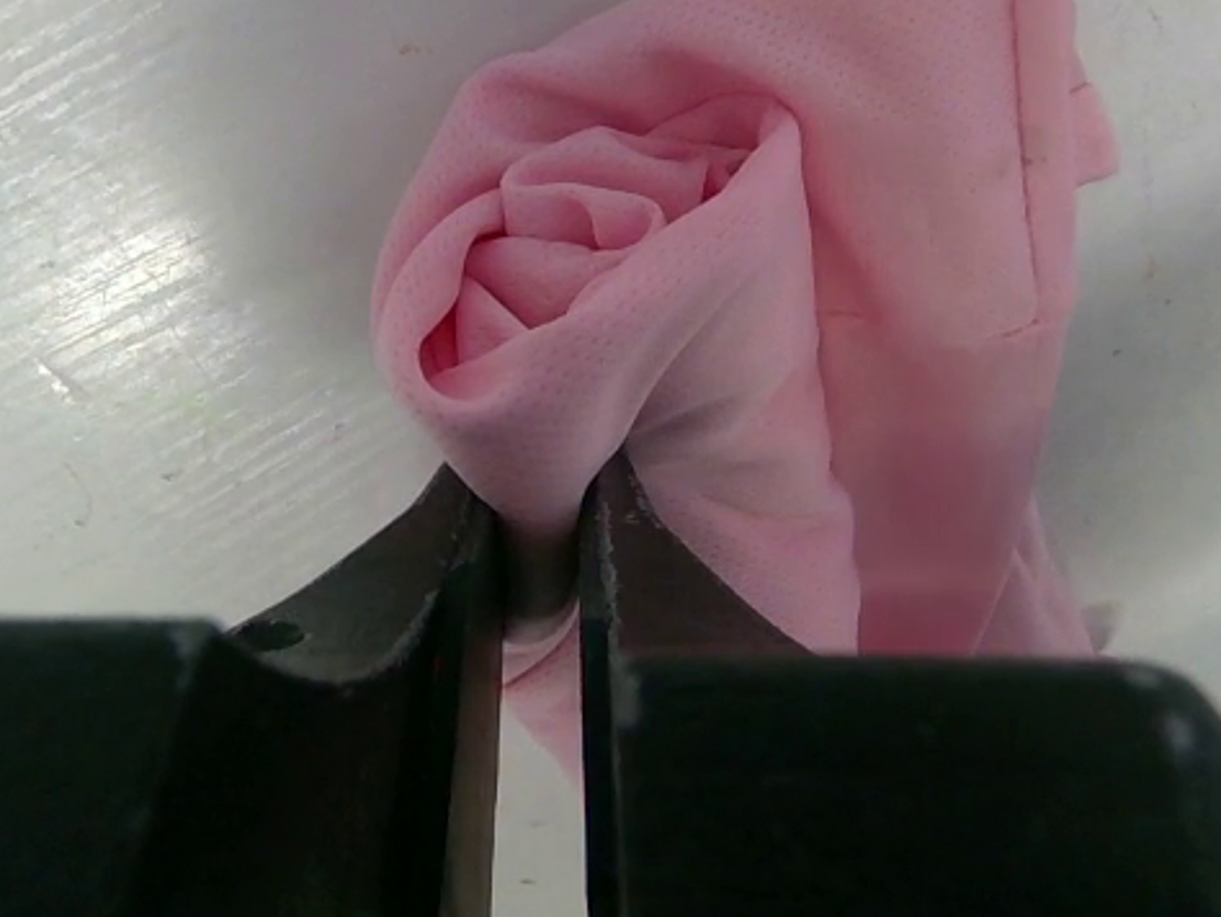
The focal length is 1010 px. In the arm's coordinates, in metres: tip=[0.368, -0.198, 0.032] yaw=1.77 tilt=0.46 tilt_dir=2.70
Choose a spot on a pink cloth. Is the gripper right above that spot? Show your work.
Pink cloth: pixel (743, 235)
Spot straight below the gripper: (523, 380)
Offset right in the picture: about 0.021 m
Offset up in the picture: about 0.039 m
Picture right, in the arm's axes = (cos(yaw), sin(yaw)) = (cos(1.77), sin(1.77)) = (-0.198, 0.980)
Picture up, in the arm's axes = (-sin(yaw), cos(yaw)) = (-0.980, -0.198)
Move = offset right * picture right + offset up * picture up = 0.021 * (-0.198, 0.980) + 0.039 * (-0.980, -0.198) = (-0.042, 0.013) m
Goal = tip + move = (0.368, -0.198) + (-0.042, 0.013) = (0.326, -0.185) m
Length of the move = sqrt((-0.042)^2 + 0.013^2) = 0.044 m
Lined up (within 0.02 m)? 0.044 >= 0.02, so no
